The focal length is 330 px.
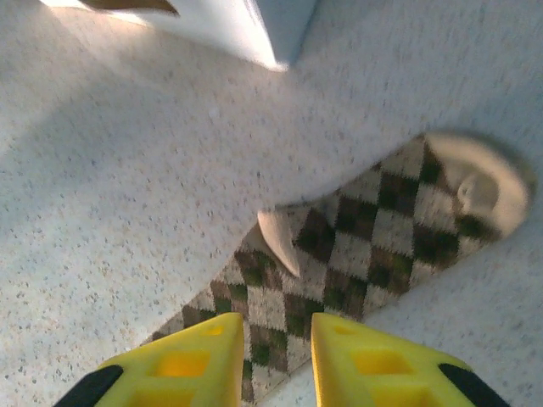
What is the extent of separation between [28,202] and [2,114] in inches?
4.59

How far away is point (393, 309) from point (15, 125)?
387mm

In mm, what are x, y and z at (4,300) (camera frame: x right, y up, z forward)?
(-223, -78, 274)

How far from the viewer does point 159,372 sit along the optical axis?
6.9cm

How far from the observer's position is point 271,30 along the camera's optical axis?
227 mm

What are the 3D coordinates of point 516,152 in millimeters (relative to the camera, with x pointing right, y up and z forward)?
(155, 35, 209)

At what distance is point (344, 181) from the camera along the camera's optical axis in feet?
0.76

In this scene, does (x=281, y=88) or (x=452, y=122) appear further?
(x=281, y=88)

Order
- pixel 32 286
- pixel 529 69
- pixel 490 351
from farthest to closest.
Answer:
pixel 32 286
pixel 529 69
pixel 490 351

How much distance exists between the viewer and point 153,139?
0.28m

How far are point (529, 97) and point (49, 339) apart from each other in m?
0.39

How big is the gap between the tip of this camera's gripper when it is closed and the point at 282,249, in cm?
11.4

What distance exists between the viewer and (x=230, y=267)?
0.720 ft

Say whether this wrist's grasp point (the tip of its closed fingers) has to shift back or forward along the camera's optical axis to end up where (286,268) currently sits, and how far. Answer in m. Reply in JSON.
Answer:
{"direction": "forward", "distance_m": 0.118}

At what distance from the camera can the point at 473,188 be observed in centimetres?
19.6

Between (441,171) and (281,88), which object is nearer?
(441,171)

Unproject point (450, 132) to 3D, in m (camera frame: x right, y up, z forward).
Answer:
(0.119, 0.050, 0.221)

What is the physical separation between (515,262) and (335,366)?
0.18 meters

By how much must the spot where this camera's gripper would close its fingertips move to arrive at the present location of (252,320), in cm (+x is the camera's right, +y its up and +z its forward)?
(-1.4, -3.7, 11.6)

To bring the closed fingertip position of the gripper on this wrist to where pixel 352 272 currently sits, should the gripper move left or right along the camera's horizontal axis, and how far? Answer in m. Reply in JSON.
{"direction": "right", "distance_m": 0.048}

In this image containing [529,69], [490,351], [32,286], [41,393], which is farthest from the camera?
[32,286]

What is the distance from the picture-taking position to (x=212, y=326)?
0.270ft

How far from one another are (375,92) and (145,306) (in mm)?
231

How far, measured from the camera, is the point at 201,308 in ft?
0.73

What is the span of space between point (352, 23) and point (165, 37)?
0.17 meters

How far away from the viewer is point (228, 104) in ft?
0.90
